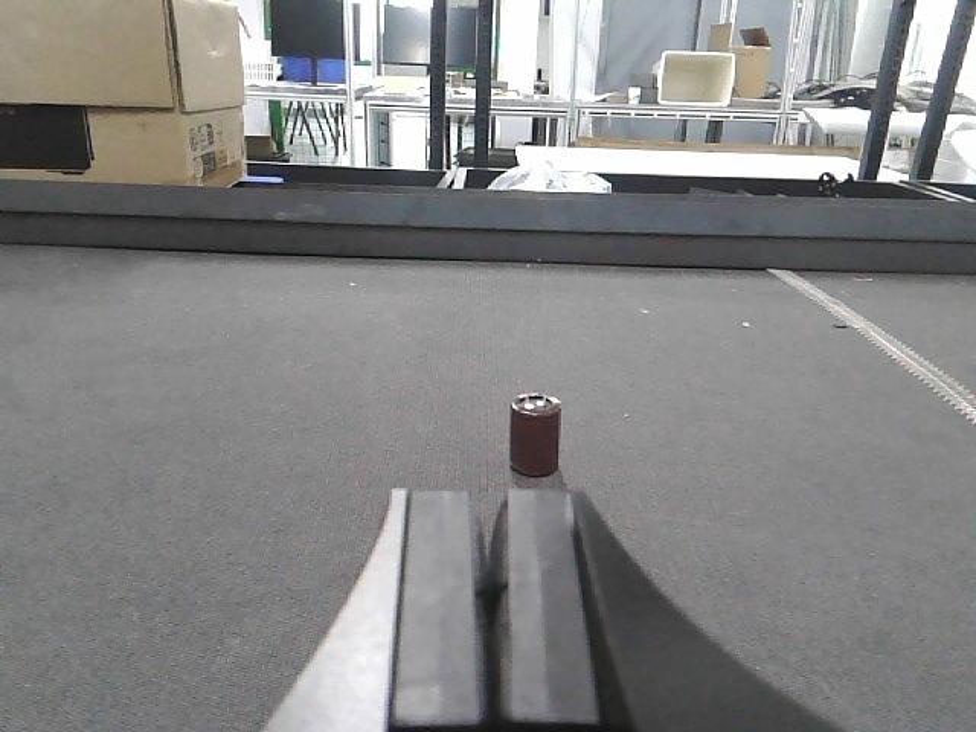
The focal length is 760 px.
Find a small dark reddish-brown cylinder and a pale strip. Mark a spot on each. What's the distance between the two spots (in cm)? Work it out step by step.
Small dark reddish-brown cylinder: at (536, 433), depth: about 46.5 cm
Pale strip: at (902, 353), depth: about 67.2 cm
Difference across the image: about 33.7 cm
Depth difference = 67.2 - 46.5 = 20.7 cm
Straight-line distance = sqrt(difference across the image^2 + depth difference^2) = sqrt(33.7^2 + 20.7^2) = 39.5 cm
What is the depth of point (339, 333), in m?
0.66
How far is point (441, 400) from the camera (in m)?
0.54
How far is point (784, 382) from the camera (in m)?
0.60
